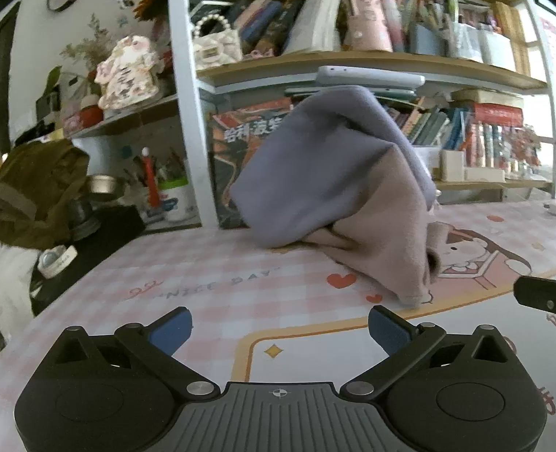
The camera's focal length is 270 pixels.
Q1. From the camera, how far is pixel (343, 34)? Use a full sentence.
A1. The depth of pixel (343, 34) is 481mm.

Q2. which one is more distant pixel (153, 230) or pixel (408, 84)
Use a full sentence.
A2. In this photo, of pixel (153, 230) and pixel (408, 84), the more distant one is pixel (153, 230).

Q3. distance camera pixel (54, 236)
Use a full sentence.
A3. In camera coordinates, pixel (54, 236) has a depth of 403mm.

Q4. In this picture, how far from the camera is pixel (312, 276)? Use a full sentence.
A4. The range from the camera to pixel (312, 276) is 311mm.

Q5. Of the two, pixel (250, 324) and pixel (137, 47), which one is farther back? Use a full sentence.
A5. For pixel (250, 324) versus pixel (137, 47), the deeper object is pixel (137, 47).

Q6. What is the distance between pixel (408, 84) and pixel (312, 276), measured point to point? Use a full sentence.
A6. Going straight from pixel (408, 84) to pixel (312, 276) covers 437mm.

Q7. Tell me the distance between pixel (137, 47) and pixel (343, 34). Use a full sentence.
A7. The distance of pixel (137, 47) from pixel (343, 34) is about 462mm.

